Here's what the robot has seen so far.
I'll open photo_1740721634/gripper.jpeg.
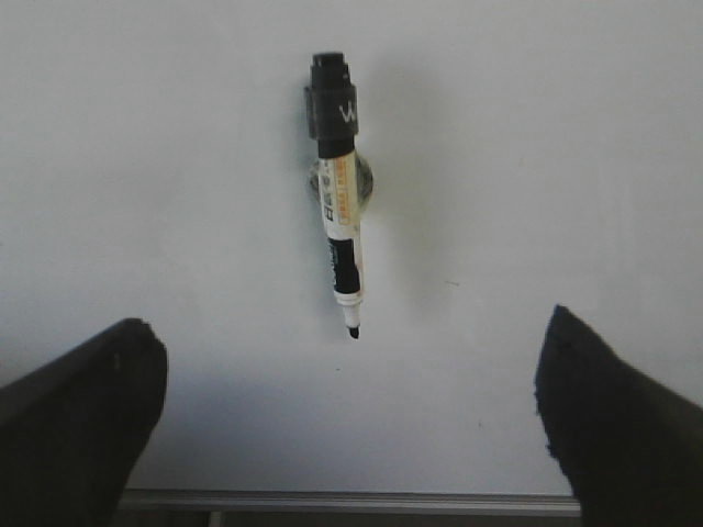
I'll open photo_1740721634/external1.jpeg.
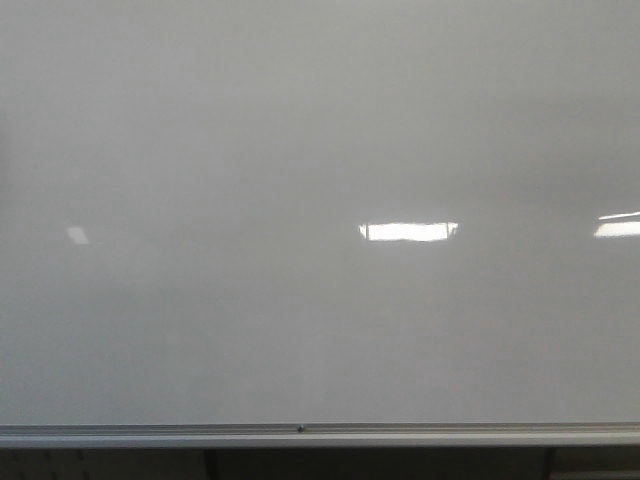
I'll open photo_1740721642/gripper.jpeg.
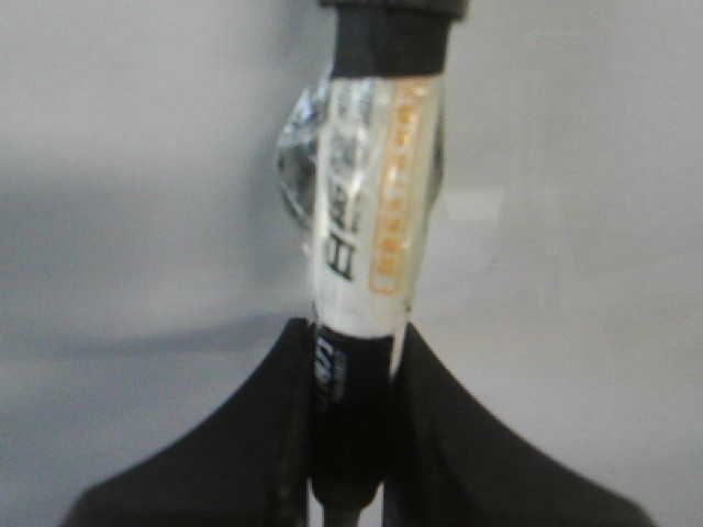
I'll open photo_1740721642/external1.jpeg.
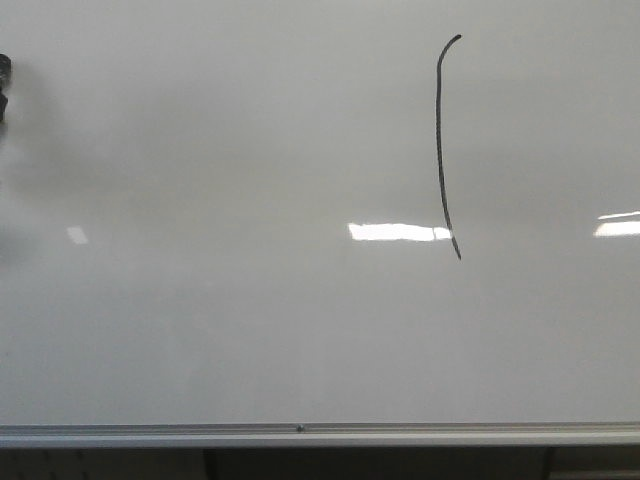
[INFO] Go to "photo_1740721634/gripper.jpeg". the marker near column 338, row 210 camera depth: 22 cm
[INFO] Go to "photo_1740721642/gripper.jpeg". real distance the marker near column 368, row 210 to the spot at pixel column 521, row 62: 5 cm
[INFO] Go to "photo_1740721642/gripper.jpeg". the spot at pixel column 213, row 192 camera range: 12 cm
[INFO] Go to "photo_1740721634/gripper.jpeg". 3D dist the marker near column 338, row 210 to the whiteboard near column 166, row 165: 10 cm
